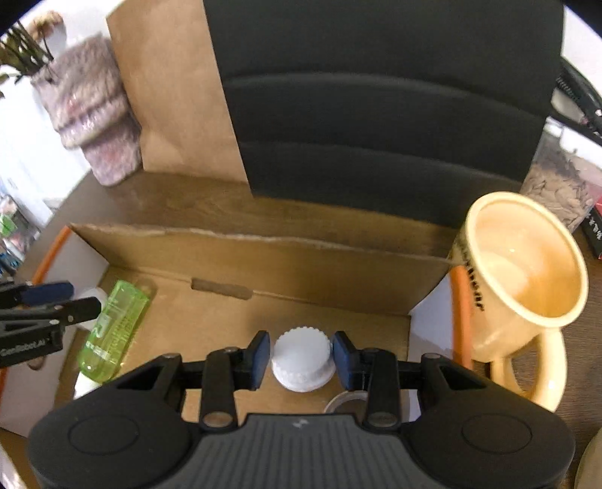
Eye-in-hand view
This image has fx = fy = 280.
Let me know the depth of the spot at pixel (131, 384). (Unit: cm) Answer in JSON.
Answer: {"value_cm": 6.9}
the camera and the white ribbed cap located at (303, 361) more than 20 centimeters apart? Answer in JSON.
Answer: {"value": false}
depth from camera for the cream mug located at (522, 271)
(Unit: cm) Answer in JSON.
Answer: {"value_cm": 16.0}
camera to the spot at pixel (401, 467) distance pls
(Unit: cm) Answer in JSON.
Answer: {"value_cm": 4.0}
I need the actual distance from the cream mug located at (522, 271) to the white ribbed cap located at (303, 361), not the on-screen one. (Unit: cm) Answer in JSON.
Answer: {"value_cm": 17.0}
depth from camera for the spot at pixel (128, 126)
(Unit: cm) Answer in JSON.
Answer: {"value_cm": 32.2}
In this picture, how far from the camera is the spot at pixel (220, 182) in cm? Answer in JSON.
Answer: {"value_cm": 30.7}
Identify whichever of the spot at pixel (402, 378) and the spot at pixel (311, 375) lies farther from the camera. Answer in JSON.
Answer: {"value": "spot at pixel (311, 375)"}
